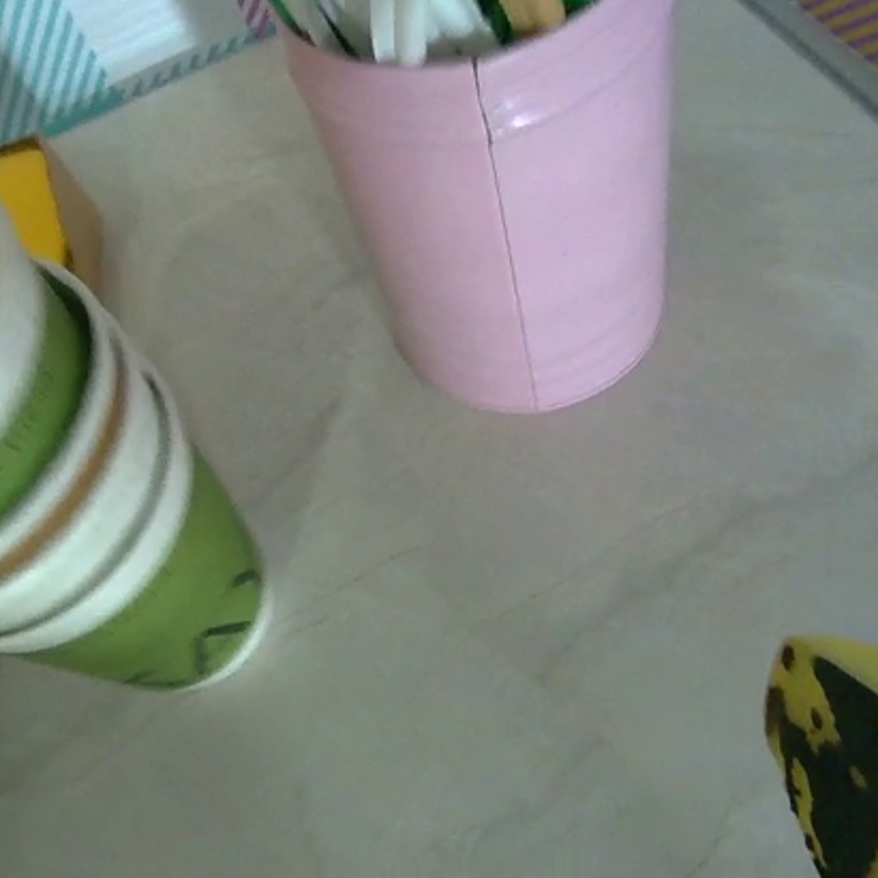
Query: In the camera's view, shifting the gripper which way, left or right, would widen the sideways gap to the pink cup at 525,193?
Result: left
Query: In the camera's view, shifting the gripper which way, right or left, would widen the sideways gap to the pink cup at 525,193?
Result: left
